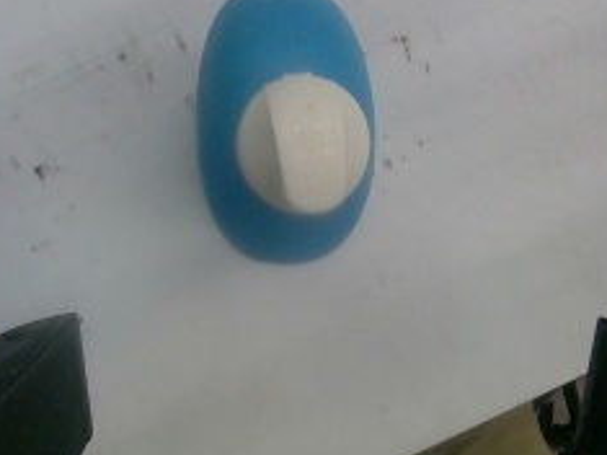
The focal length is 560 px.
Prompt: Find the distance between the blue bottle near <285, 112> and the white cap near <306, 138>.
Response: 0.8 centimeters

Prompt: narrower than 1.9 centimeters, the white cap near <306, 138>?
a) No b) Yes
Response: a

Prompt: Could you estimate how far the white cap near <306, 138> is from the camera?
a) 18.6 centimeters b) 12.9 centimeters
Response: b

Prompt: What's the range from the camera to the blue bottle near <285, 112>?
a) 9.1 centimeters b) 6.4 centimeters c) 13.0 centimeters
Response: c

